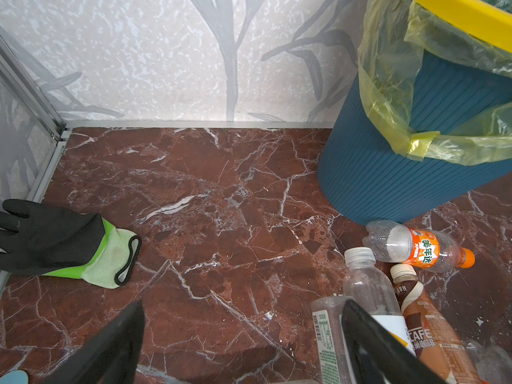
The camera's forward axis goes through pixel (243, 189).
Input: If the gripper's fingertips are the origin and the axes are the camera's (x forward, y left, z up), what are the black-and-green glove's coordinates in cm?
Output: (22.7, 28.2, -2.0)
